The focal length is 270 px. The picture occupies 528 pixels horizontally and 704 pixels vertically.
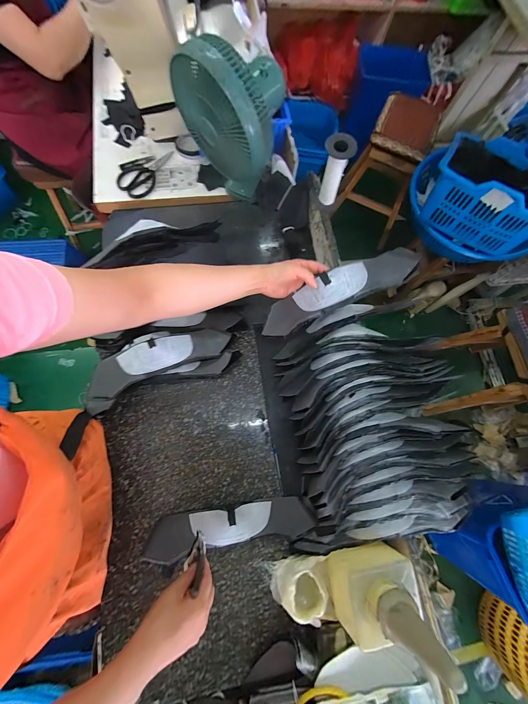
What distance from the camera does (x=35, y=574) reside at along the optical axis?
203 millimetres

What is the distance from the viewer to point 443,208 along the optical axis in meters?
0.858

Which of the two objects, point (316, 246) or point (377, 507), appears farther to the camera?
point (316, 246)

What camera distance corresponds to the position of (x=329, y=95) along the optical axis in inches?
55.88

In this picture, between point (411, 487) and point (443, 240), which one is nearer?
point (411, 487)

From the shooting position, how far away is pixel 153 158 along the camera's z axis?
0.759 m

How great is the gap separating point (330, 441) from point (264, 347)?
25.8 cm

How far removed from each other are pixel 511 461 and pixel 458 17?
1.983 m

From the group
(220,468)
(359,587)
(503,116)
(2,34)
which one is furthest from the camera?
(503,116)

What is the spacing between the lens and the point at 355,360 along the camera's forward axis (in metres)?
0.501

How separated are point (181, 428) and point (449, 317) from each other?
60.76 inches

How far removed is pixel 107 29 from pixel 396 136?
1.041 metres

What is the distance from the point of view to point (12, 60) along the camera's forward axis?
0.735 metres

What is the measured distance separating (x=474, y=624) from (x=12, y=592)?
1.644 meters

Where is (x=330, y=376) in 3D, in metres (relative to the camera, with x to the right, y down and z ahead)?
(0.130, 0.048, 0.523)

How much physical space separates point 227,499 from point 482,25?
6.821 feet

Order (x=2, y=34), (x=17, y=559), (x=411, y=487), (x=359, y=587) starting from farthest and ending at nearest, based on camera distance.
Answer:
(x=2, y=34)
(x=411, y=487)
(x=359, y=587)
(x=17, y=559)

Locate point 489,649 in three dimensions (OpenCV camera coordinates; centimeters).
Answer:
(84.3, 110.9, 99.5)

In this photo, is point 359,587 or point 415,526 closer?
point 359,587

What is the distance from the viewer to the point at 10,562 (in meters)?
0.185

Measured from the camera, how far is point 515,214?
0.757m

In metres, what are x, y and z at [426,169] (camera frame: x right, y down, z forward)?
(0.630, -0.709, 1.035)

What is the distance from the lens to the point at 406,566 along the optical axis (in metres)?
0.433
